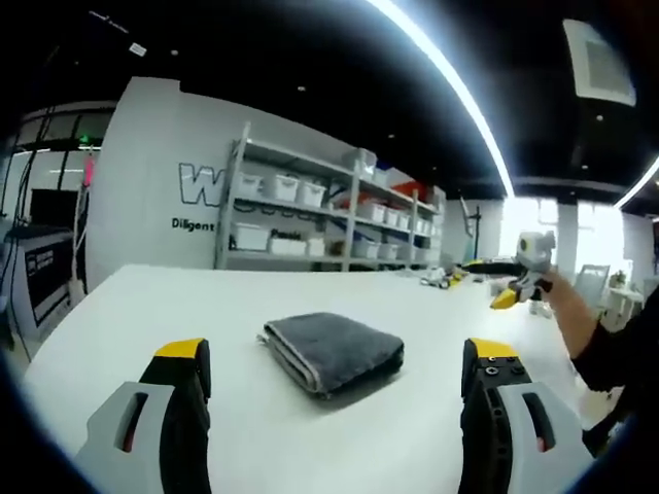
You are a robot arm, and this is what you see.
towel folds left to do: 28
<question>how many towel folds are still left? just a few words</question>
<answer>28 folds left</answer>
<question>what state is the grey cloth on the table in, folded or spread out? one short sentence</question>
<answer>The grey cloth is folded.</answer>
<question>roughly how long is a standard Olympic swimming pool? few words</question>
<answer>50 metres</answer>
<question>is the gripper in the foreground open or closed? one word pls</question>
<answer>Open</answer>
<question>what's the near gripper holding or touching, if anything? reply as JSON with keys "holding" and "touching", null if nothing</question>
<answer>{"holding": null, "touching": null}</answer>
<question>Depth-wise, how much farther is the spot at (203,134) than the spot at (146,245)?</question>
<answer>about 0.28 m</answer>
